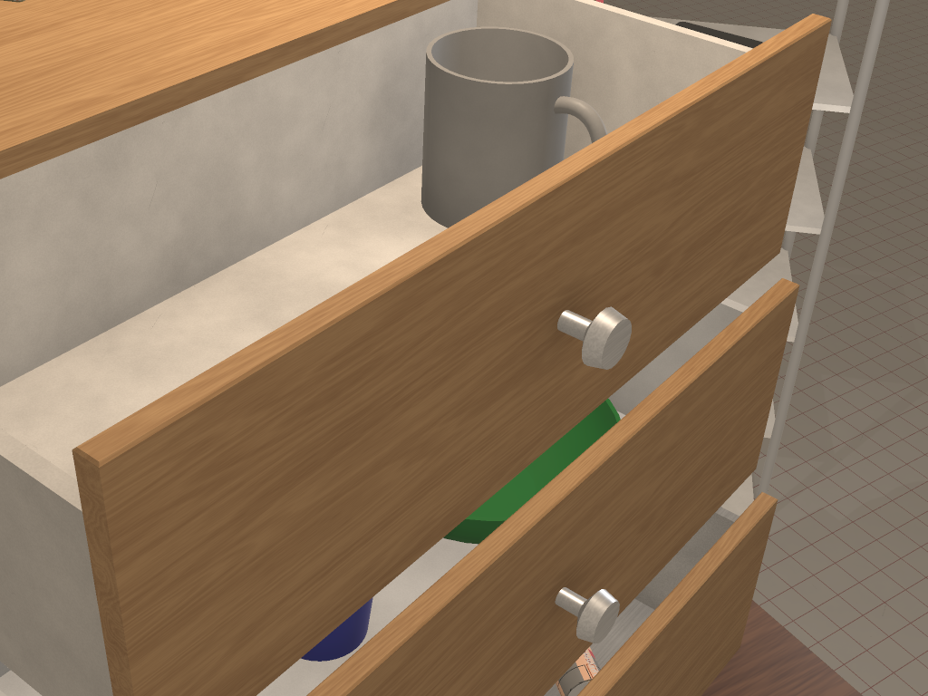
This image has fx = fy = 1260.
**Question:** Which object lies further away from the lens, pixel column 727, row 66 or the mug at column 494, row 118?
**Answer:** Seen from the camera, of pixel column 727, row 66 and the mug at column 494, row 118 the further one is the mug at column 494, row 118.

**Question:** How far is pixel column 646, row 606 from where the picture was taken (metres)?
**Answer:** The camera sees pixel column 646, row 606 at a depth of 0.965 m.

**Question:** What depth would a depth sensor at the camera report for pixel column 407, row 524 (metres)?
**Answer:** The range from the camera to pixel column 407, row 524 is 0.520 m.

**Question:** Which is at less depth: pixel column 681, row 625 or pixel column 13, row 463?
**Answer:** Between pixel column 13, row 463 and pixel column 681, row 625, the nearer to the camera turns out to be pixel column 13, row 463.

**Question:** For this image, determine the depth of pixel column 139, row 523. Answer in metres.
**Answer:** From the viewpoint of this photo, pixel column 139, row 523 is 0.382 m away.

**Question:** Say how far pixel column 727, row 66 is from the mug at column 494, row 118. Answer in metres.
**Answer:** The 3D distance between pixel column 727, row 66 and the mug at column 494, row 118 comes to 0.150 m.

